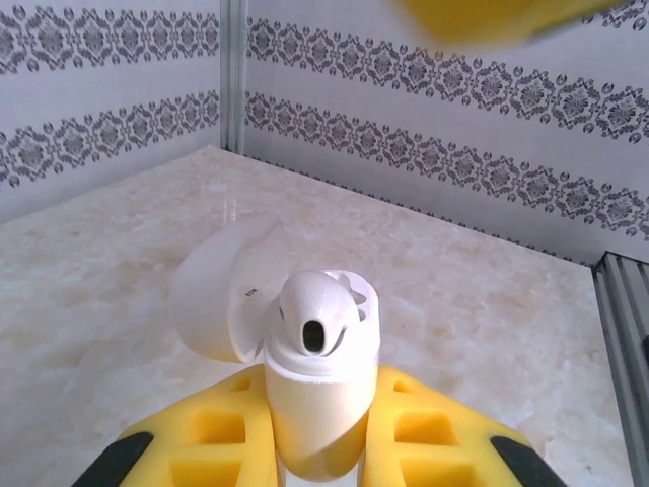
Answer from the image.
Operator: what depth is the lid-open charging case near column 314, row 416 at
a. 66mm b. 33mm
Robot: a
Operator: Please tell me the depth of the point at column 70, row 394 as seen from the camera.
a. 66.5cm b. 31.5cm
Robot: b
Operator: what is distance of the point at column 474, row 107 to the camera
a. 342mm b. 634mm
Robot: b
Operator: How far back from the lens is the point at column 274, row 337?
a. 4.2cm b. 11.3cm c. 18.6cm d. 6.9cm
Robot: d
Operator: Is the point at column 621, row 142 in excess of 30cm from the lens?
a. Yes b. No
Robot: a
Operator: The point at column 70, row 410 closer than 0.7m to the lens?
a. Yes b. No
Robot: a
